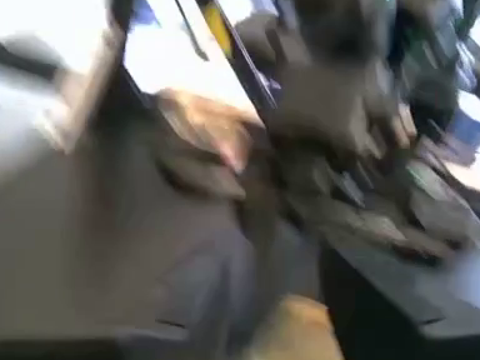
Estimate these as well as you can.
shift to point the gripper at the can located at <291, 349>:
Right by 0.021 meters, then down by 0.136 meters.
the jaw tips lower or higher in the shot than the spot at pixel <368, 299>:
Higher.
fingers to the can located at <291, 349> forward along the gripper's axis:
0.104 meters.
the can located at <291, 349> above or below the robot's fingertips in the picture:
Below.
